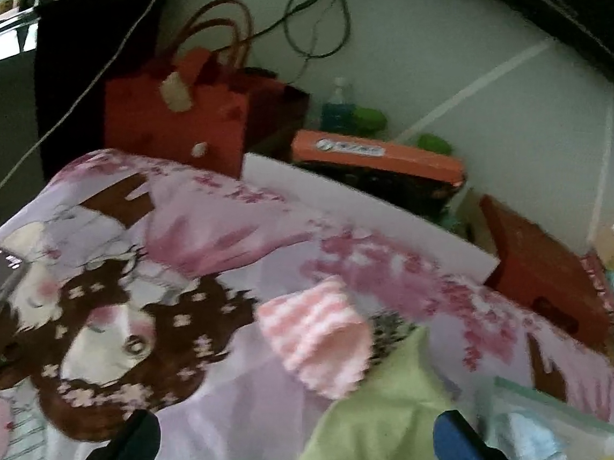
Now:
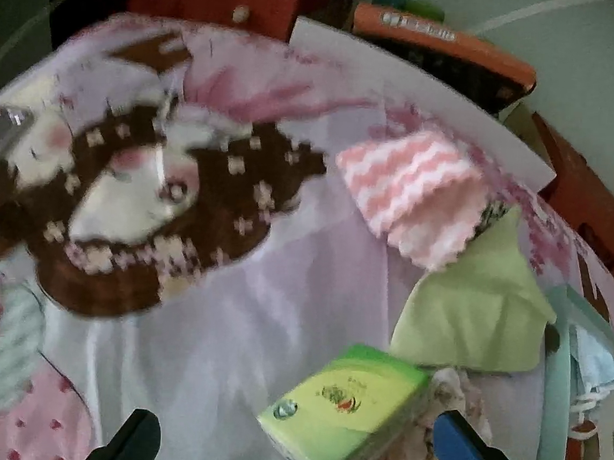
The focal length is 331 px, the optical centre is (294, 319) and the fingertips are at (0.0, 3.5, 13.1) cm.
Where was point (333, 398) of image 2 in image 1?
out of view
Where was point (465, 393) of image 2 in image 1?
out of view
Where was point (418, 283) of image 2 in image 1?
[329, 408]
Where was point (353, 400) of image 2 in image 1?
out of view
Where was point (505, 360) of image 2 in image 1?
out of view
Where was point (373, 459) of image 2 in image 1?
out of view
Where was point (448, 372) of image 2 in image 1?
out of view
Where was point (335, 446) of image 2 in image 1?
out of view
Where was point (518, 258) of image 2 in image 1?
[424, 373]
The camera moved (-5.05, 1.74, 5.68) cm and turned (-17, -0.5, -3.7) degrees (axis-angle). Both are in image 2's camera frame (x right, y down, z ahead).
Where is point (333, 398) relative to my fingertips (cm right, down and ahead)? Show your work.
In image 1: out of view, so can't triangulate
Depth by eye ≈ 13.1 cm
Right of the camera = (x - centre x) × depth / focal length = (333 - 294) × 13.1 / 331 = 1.5 cm
Down from the camera = (y - centre y) × depth / focal length = (398 - 319) × 13.1 / 331 = 3.1 cm
From the fingertips = (right, down, depth) - fingertips = (1.5, 3.1, 13.1) - (0.0, 3.5, 13.1) = (1.5, -0.4, 0.0) cm
Between the fingers? yes
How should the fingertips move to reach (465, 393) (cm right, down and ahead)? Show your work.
In image 1: out of view, so can't triangulate
Depth by eye ≈ 15.3 cm
Right of the camera ≈ 8.9 cm
Down from the camera ≈ 3.8 cm
From the fingertips = (right, down, depth) - fingertips = (8.9, 3.8, 15.3) - (0.0, 3.5, 13.1) = (8.9, 0.3, 2.2) cm
Between the fingers? no
